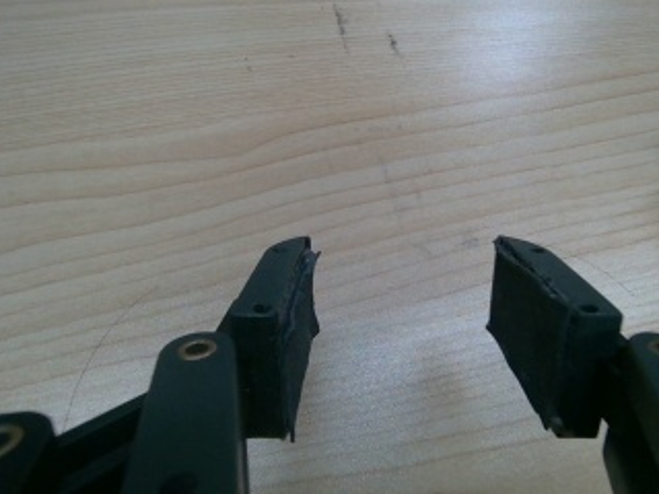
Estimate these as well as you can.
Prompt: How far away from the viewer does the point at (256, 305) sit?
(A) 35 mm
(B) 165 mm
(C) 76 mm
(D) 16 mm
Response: C

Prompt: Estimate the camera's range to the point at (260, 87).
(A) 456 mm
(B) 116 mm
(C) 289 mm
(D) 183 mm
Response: D

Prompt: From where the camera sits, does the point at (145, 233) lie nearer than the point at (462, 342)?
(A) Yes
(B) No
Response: B

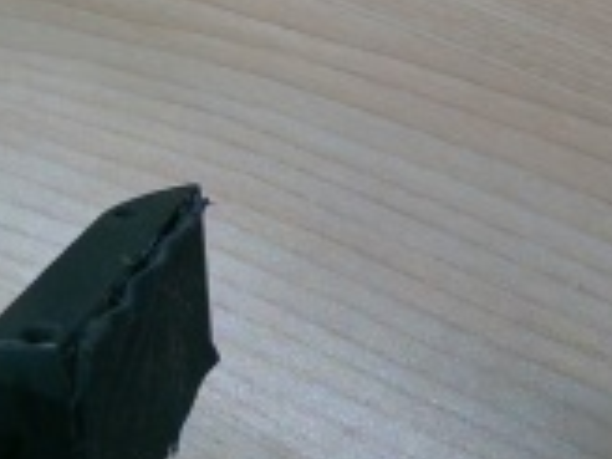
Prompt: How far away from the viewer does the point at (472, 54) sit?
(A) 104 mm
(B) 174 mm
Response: B

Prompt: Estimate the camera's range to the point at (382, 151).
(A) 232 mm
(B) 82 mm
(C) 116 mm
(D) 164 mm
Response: D

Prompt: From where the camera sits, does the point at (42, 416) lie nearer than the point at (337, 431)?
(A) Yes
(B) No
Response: A

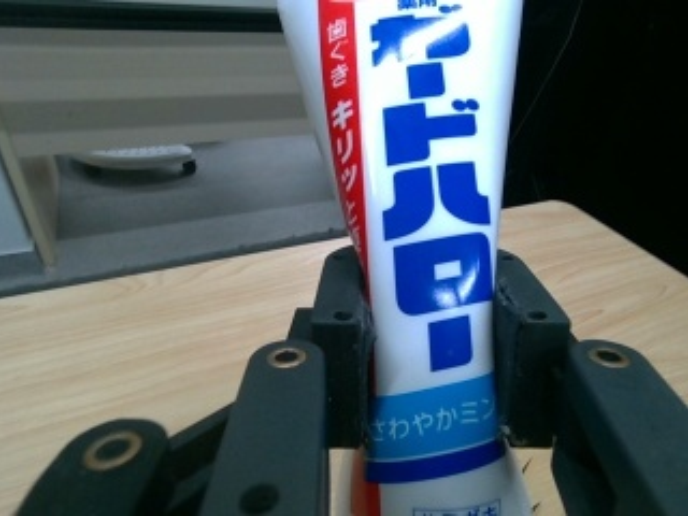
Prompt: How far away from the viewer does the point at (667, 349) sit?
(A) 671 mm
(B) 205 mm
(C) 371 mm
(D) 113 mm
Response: C

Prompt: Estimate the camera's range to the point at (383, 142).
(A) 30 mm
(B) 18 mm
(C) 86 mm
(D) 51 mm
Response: C

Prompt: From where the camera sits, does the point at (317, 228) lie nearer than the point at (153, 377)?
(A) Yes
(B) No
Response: B

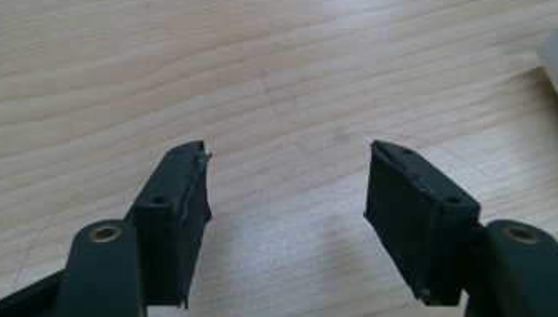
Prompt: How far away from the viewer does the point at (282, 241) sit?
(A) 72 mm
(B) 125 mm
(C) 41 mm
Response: B

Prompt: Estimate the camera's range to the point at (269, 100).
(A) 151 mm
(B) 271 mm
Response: A

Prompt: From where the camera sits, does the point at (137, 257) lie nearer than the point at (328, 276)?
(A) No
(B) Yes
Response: B

